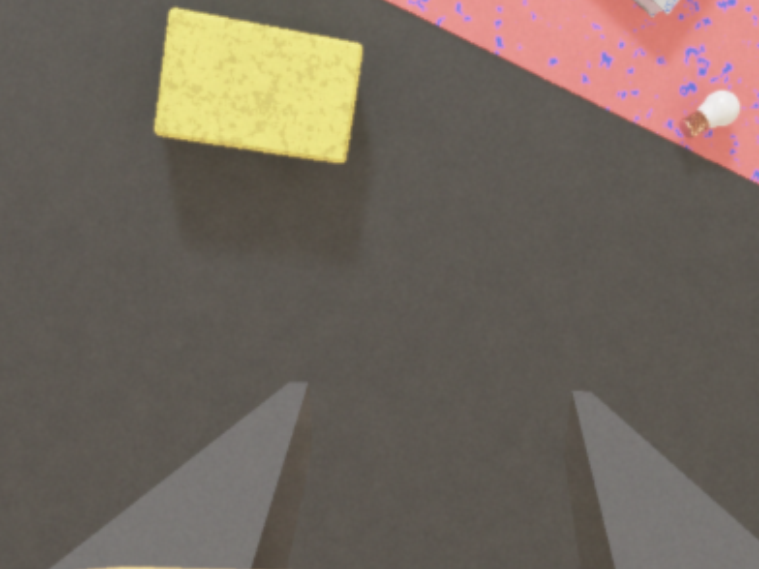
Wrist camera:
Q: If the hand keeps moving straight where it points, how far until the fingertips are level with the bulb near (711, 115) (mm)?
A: 306
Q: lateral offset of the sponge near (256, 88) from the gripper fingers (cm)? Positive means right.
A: -8.7
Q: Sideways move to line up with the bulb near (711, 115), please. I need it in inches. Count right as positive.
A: 5.6
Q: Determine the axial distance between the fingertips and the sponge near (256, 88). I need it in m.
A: 0.231
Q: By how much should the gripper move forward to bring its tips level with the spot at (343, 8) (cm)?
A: 28.7
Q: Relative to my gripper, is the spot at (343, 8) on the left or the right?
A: left
